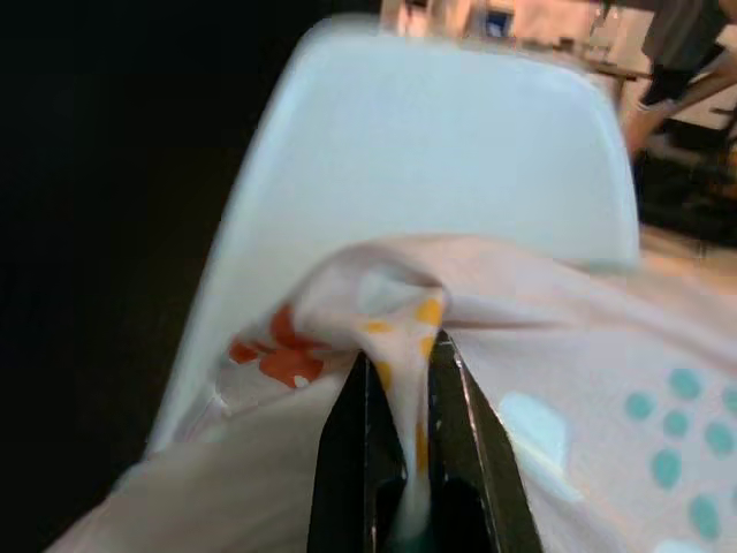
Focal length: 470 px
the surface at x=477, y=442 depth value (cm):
7.2
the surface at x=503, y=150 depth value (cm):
34.7
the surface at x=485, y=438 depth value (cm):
7.4
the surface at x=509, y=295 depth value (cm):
11.6
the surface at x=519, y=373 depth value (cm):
11.7
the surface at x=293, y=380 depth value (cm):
12.2
